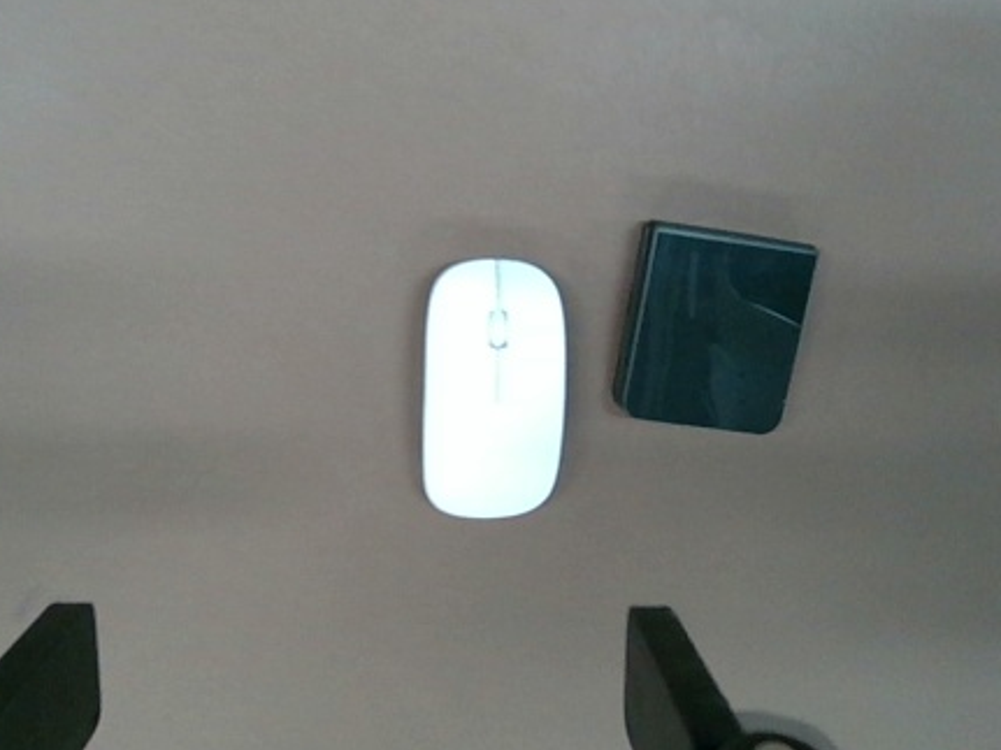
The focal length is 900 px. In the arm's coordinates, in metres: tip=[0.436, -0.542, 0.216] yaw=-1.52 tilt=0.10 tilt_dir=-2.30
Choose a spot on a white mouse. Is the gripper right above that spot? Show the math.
White mouse: at (495, 319)
Going straight down, the gripper lands at: (356, 379)
Offset right in the picture ≈ 0.056 m
Offset up in the picture ≈ 0.029 m
Picture right, in the arm's axes = (cos(yaw), sin(yaw)) = (cos(-1.52), sin(-1.52)) = (0.051, -0.999)
Picture up, in the arm's axes = (-sin(yaw), cos(yaw)) = (0.999, 0.051)
Move = offset right × picture right + offset up × picture up = 0.056 × (0.051, -0.999) + 0.029 × (0.999, 0.051) = (0.032, -0.054) m
New position = tip + move = (0.436, -0.542) + (0.032, -0.054) = (0.468, -0.596) m
Distance to move = √(0.032² + (-0.054)²) = 0.063 m
Lined up (within 0.02 m)? 0.063 ≥ 0.02, so no
